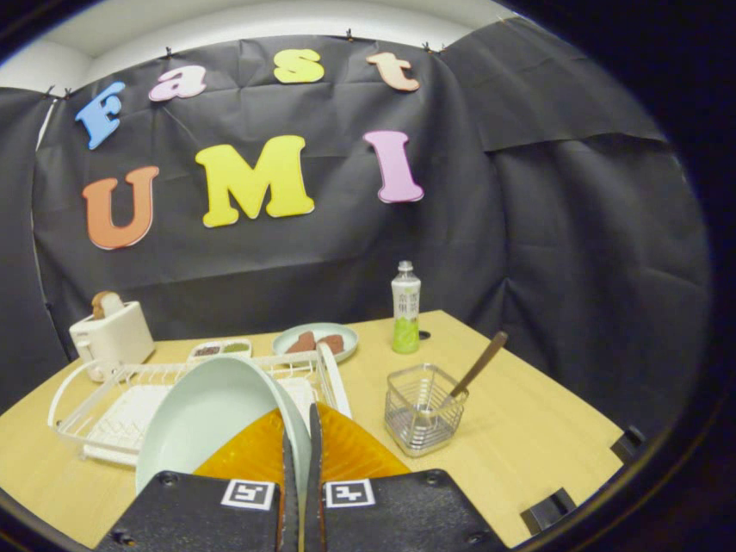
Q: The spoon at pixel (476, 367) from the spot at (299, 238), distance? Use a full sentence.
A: The vector from the spoon at pixel (476, 367) to the spot at (299, 238) has a length of 0.661 m.
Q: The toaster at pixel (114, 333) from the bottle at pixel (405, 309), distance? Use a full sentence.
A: The vector from the toaster at pixel (114, 333) to the bottle at pixel (405, 309) has a length of 0.630 m.
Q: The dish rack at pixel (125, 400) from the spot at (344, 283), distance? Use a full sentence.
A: The vector from the dish rack at pixel (125, 400) to the spot at (344, 283) has a length of 0.698 m.
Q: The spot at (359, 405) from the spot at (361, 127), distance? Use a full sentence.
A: The vector from the spot at (359, 405) to the spot at (361, 127) has a length of 0.913 m.
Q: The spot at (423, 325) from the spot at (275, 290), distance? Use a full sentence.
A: The vector from the spot at (423, 325) to the spot at (275, 290) has a length of 0.451 m.
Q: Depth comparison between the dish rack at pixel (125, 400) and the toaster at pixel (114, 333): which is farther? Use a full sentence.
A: Between the dish rack at pixel (125, 400) and the toaster at pixel (114, 333), the greater distance from the camera belongs to the toaster.
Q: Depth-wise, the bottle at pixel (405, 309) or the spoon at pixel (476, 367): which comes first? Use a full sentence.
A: Checking the bottle at pixel (405, 309) against the spoon at pixel (476, 367), the one with less depth is the spoon.
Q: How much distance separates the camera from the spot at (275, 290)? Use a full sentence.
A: The depth of the spot at (275, 290) is 0.801 m.
